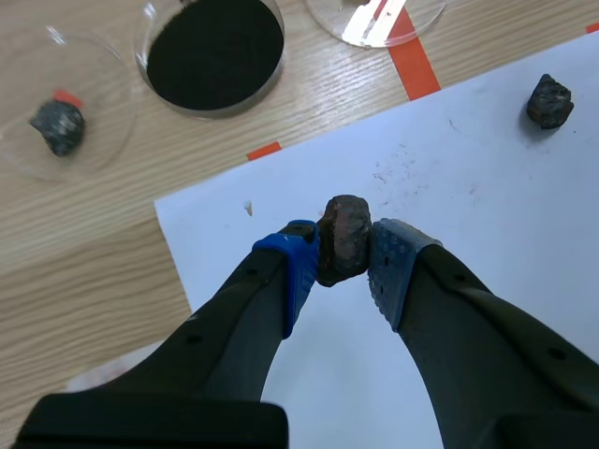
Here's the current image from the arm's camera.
Input: What's the as-the-crow-flies distance from point <146, 119> to the brown mineral at <345, 238> (cm)?
Output: ~14.3 cm
Input: Seen from the camera, which is farther off, the dark grey rock at <59, 124> or the brown mineral at <345, 238>?
Output: I'd go with the dark grey rock.
Input: Where along the depth axis is point <329, 149>, counting from the camera (cm)?
Output: Roughly 21.0 cm from the viewpoint.
